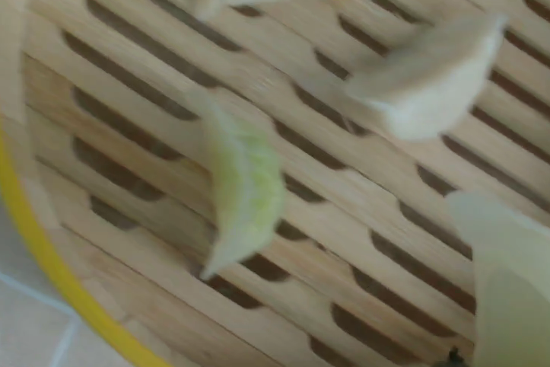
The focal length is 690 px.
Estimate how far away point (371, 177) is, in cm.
23.6
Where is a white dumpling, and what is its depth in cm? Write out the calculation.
Position in the image: (414, 94)
Edge pixels: (365, 124), (501, 41)
Size in pixels = sqrt((501 - 365)**2 + (124 - 41)**2) = 159 px
Physical size ~ 4.9 cm
Depth = focal length * physical size / size in pixels = 690 * 4.9 / 159 = 21.3 cm
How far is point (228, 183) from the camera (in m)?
0.225
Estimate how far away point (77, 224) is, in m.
0.234
